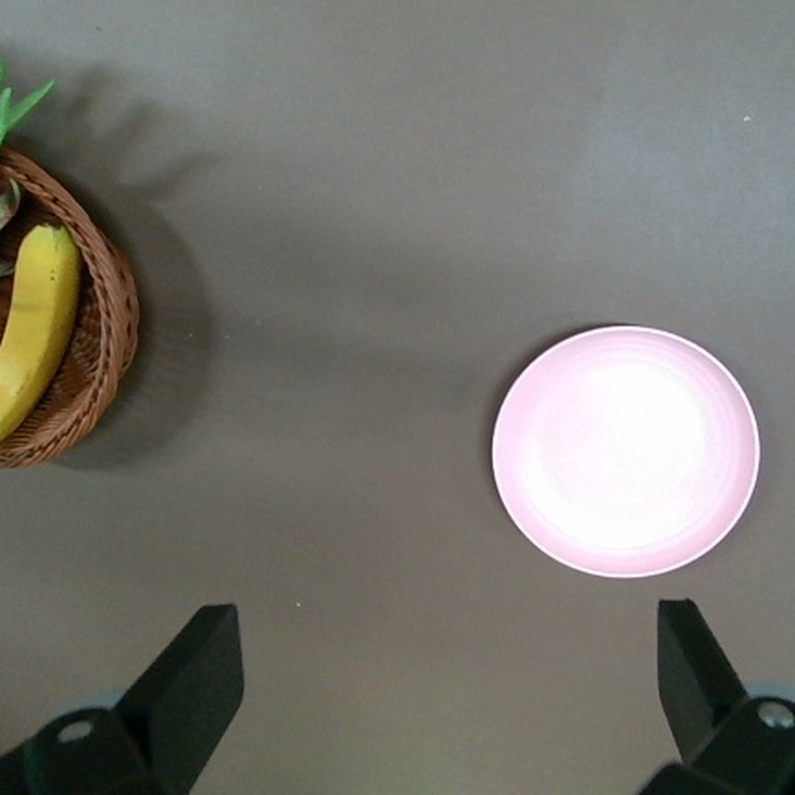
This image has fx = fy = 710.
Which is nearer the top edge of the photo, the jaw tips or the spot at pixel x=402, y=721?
the jaw tips
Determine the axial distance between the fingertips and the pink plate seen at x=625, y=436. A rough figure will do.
roughly 37 cm
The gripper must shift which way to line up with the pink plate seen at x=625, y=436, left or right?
right
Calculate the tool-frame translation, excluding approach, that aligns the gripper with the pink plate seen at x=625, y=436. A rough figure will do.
11 cm to the right, 4 cm down
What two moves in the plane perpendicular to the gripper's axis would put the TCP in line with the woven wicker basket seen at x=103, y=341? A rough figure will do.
27 cm to the left, 3 cm up
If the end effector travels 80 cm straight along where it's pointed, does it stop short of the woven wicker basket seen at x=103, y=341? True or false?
false
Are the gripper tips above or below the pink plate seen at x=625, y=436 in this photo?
below
